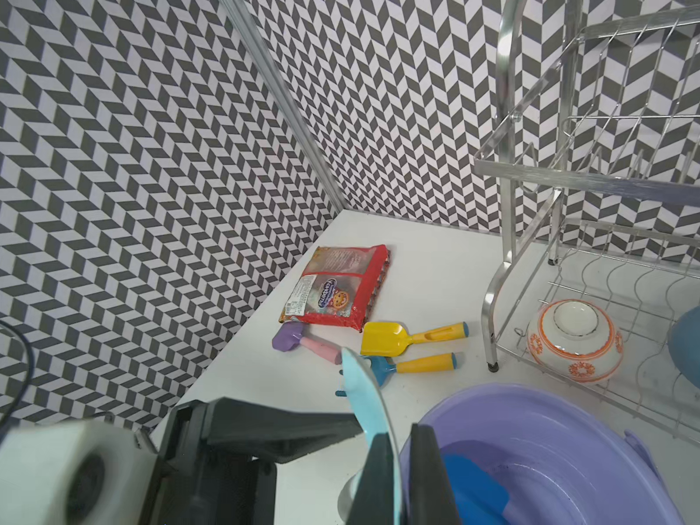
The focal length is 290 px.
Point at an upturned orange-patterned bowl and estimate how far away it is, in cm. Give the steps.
Location: (573, 341)
Endpoints: (560, 372), (593, 305)
Apparent span = √((593 − 560)² + (372 − 305)²) = 75 px
Real span ≈ 8.6 cm
Distance = focal length × real span ÷ apparent span = 290 × 8.6 ÷ 75 = 33.3 cm
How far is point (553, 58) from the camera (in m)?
0.38
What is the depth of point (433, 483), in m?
0.07
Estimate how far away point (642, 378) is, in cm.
38.5
